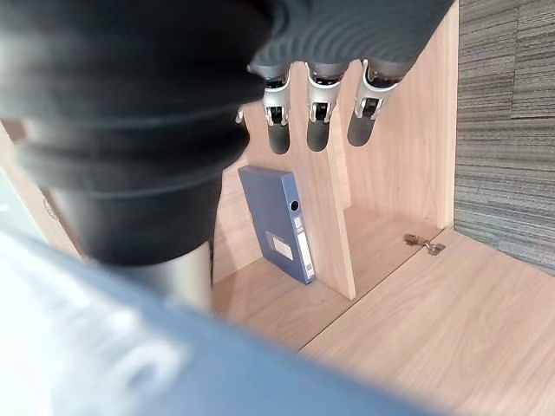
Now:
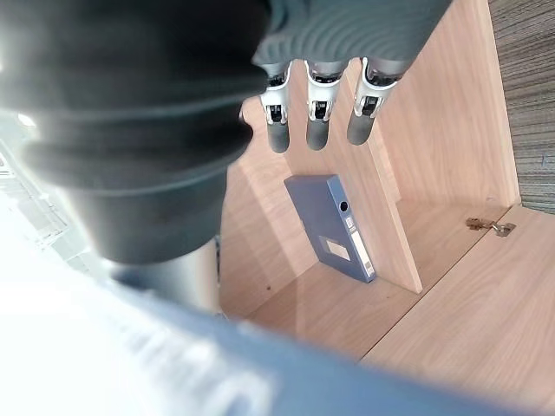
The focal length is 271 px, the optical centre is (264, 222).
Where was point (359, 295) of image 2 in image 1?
[296, 295]
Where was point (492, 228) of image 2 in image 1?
[425, 246]
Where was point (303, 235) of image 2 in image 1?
[252, 229]
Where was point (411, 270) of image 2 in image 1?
[348, 277]
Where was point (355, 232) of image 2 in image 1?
[302, 233]
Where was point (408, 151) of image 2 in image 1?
[363, 162]
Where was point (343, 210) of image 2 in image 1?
[293, 209]
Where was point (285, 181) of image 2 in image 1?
[239, 170]
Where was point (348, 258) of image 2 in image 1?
[291, 258]
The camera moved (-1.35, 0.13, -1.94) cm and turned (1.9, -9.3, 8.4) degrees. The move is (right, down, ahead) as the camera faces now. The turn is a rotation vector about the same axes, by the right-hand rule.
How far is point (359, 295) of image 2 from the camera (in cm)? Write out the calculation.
In image 1: (296, 295)
Lens distortion: small
With the camera's turn undone = (296, 295) rotated by (-1.9, 9.3, -8.4) degrees = (354, 299)
Shift in x = 354 - 359 = -5 px, too small to triangulate
Depth ≈ 45.3 cm
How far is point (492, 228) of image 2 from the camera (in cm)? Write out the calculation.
In image 1: (425, 246)
Lens distortion: small
With the camera's turn undone = (425, 246) rotated by (-1.9, 9.3, -8.4) degrees = (495, 228)
Shift in x = 495 - 492 = 3 px, too small to triangulate
Depth ≈ 46.6 cm
